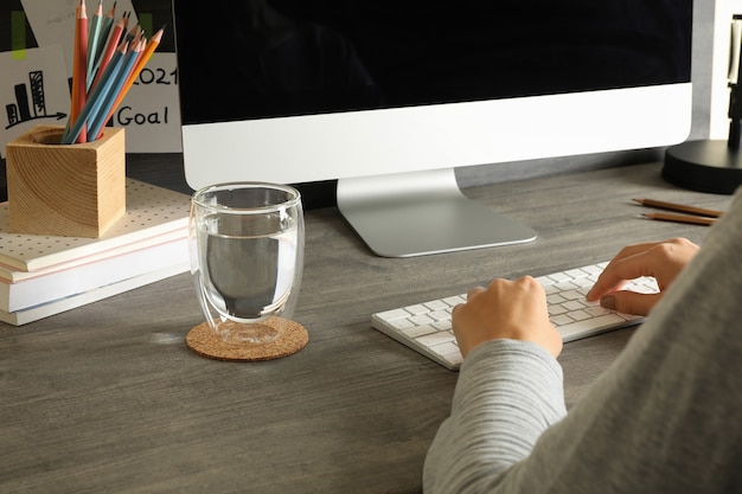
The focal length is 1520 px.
camera to the monitor stand located at (x=423, y=216) longer than camera to the white keyboard located at (x=561, y=313)? (yes/no)
yes

the camera and the colored pencil located at (x=135, y=72) less than 3ft apart? (yes/no)
no

camera to the surface at (x=26, y=37) distance pls
4.7ft

Estimate depth: the wooden pencil holder located at (x=65, y=183).
4.2ft

Depth comparison between the cork coaster located at (x=248, y=351) and the surface at (x=722, y=408): which is farther?
the cork coaster located at (x=248, y=351)

Can you estimate how far the monitor stand located at (x=423, y=216) is from the cork coaster located at (x=248, y=351)?
1.1ft

How far is the double-wall drinking glass located at (x=247, y=258) from where the picture was taken?
4.0ft

